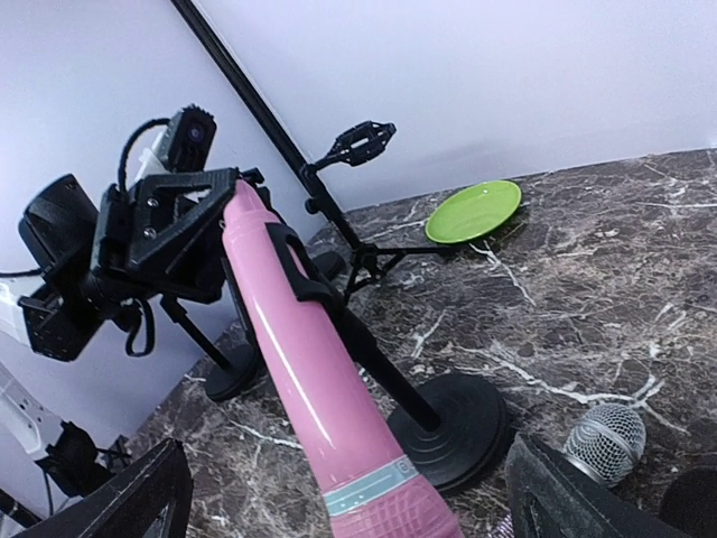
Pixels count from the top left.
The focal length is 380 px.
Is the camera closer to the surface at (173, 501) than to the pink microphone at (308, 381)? yes
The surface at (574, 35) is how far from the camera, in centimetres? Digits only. 38.3
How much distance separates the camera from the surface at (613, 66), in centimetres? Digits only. 37.7
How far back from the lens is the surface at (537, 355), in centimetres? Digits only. 29.8
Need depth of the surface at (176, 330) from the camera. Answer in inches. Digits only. 28.8
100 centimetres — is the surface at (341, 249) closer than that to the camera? yes
